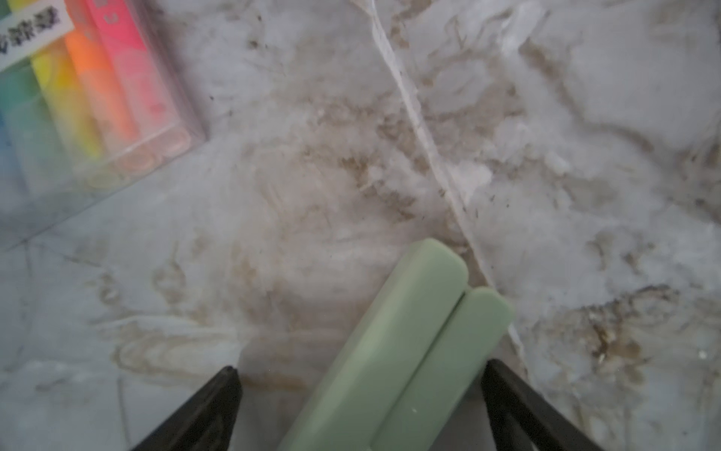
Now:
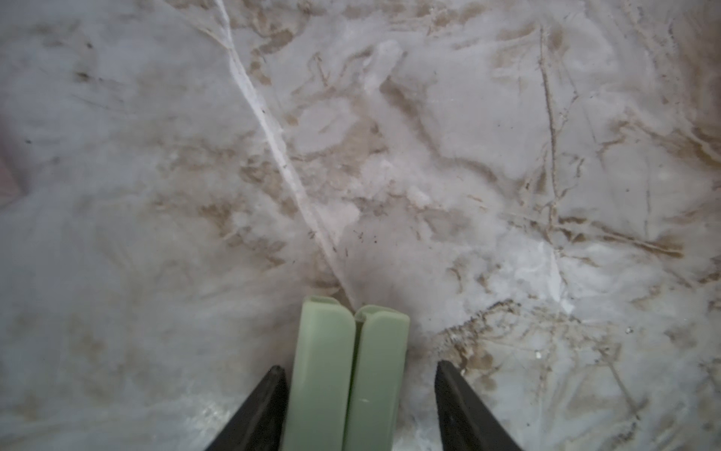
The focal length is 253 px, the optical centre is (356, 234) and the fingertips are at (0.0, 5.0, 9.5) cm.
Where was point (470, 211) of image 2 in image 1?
[618, 182]
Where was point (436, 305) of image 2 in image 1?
[573, 280]
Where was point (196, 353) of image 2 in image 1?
[331, 291]
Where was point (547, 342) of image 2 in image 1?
[714, 341]
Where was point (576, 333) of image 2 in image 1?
out of view
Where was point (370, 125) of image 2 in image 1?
[506, 87]
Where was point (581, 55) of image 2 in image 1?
out of view
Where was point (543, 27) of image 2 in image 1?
out of view
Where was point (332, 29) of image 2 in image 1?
out of view
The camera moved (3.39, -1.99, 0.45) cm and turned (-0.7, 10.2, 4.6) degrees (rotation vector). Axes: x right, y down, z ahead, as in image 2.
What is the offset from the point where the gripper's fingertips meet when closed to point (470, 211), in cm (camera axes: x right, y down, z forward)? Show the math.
Match in image 1: (618, 182)
Lens distortion: small
Corrected for the turn = (618, 182) rotated by (0.7, -10.2, -4.6) degrees = (535, 170)
Shift in x = 535 − 470 = 65 px
Pixels from centre = 535 − 356 = 179 px
Depth = (focal length × move right − pixels from centre × move ahead) / shift = (253 × 3.39 − 179 × 0.45) / 65 = (857.67 − 80.55) / 65 = 777.12 / 65 = 12.0 cm
Right of the camera = (x − centre x) × depth / focal length = (470 − 356) × 12.0 / 253 = 5.4 cm
Down from the camera = (y − centre y) × depth / focal length = (211 − 234) × 12.0 / 253 = -1.1 cm
From the fingertips = (right, down, depth) − fingertips = (5.4, -1.1, 12.0) − (0.0, 5.0, 9.5) = (5.4, -6.1, 2.5) cm
Between the fingers? no
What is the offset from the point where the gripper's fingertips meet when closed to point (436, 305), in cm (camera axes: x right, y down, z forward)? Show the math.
Match in image 1: (573, 280)
Lens distortion: small
Corrected for the turn = (573, 280) rotated by (0.7, -10.2, -4.6) degrees = (507, 258)
Shift in x = 507 − 436 = 71 px
Pixels from centre = 507 − 356 = 151 px
Depth = (focal length × move right − pixels from centre × move ahead) / shift = (253 × 3.39 − 151 × 0.45) / 71 = (857.67 − 67.95) / 71 = 789.72 / 71 = 11.1 cm
Right of the camera ≈ 3.5 cm
Down from the camera ≈ 2.9 cm
From the fingertips = (right, down, depth) − fingertips = (3.5, 2.9, 11.1) − (0.0, 5.0, 9.5) = (3.5, -2.1, 1.6) cm
Between the fingers? no
